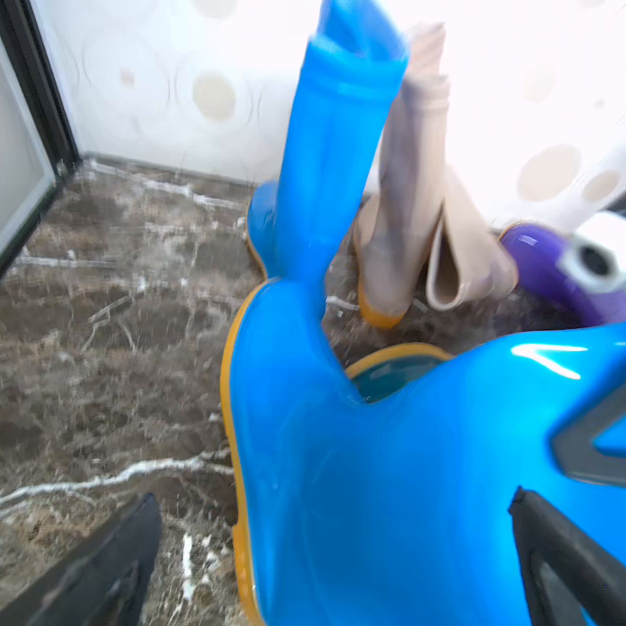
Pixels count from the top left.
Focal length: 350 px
The fingertips would draw level with the beige boot at (398, 216) after a forward move of 266 millimetres.
The up/down move of the end effector in its own frame that lines it up with the beige boot at (398, 216) is 16 millimetres up.
To be in line with the beige boot at (398, 216), the fingertips should slide 60 millimetres to the right.
